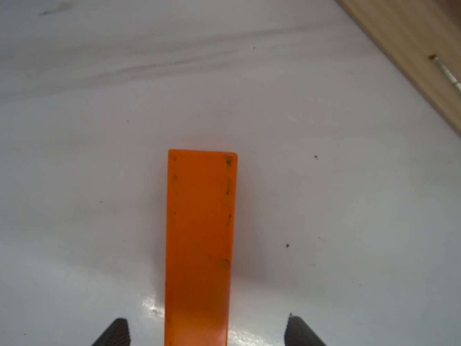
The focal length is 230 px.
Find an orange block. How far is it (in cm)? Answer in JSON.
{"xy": [201, 172], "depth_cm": 9.6}
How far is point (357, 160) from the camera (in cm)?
10.5
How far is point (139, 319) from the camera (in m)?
0.120
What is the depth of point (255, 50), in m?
0.103
